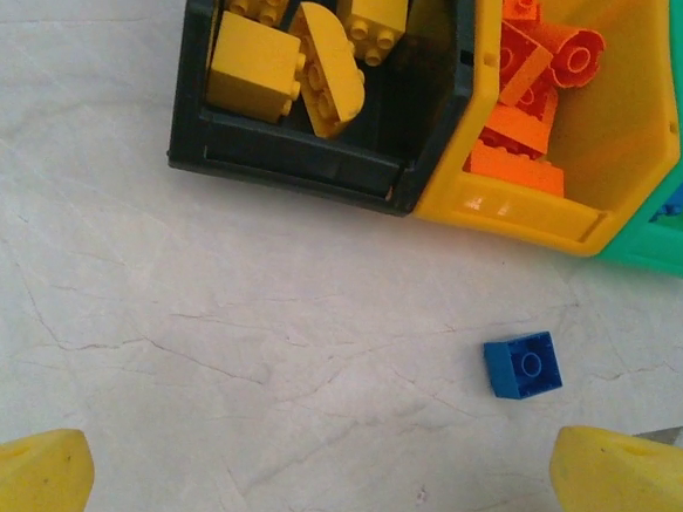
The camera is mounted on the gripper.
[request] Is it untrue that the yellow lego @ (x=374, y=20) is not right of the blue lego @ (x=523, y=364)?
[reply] No.
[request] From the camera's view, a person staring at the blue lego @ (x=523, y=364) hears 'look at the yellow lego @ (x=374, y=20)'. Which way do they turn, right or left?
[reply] Left.
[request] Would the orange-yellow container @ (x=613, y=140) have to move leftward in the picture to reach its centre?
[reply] Yes.
